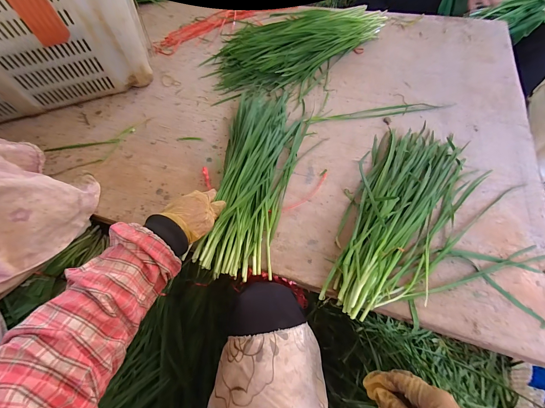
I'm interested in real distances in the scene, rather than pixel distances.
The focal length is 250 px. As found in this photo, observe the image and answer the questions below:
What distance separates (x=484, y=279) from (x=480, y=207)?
13.4 centimetres

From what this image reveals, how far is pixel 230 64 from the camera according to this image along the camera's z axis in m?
0.682

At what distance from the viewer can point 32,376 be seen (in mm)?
194

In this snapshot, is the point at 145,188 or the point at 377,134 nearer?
the point at 145,188

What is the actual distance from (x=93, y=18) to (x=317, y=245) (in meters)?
0.631

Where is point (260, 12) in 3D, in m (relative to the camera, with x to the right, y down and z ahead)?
(-0.039, -0.624, 0.818)

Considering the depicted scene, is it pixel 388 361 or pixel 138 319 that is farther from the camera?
pixel 388 361

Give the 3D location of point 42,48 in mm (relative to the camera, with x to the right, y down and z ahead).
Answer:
(-468, -317, 499)

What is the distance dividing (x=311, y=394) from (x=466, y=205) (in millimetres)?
404

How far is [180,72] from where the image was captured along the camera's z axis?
690mm

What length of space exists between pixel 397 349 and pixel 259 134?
520 mm

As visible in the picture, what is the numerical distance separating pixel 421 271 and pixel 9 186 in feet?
2.098

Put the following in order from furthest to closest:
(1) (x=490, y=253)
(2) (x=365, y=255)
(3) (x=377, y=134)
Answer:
(3) (x=377, y=134), (1) (x=490, y=253), (2) (x=365, y=255)

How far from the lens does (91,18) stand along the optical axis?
1.645 feet

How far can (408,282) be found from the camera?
1.272ft

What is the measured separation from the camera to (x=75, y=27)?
499mm

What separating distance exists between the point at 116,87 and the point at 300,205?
1.849 feet

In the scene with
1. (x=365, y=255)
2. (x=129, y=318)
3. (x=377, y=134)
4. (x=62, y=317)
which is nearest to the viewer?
(x=62, y=317)

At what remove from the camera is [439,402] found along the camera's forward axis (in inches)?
10.18

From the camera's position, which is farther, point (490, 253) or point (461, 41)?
point (461, 41)

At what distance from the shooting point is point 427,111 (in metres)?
0.585

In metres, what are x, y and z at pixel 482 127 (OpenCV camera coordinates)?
(0.448, -0.165, 0.550)

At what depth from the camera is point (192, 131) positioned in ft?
1.882
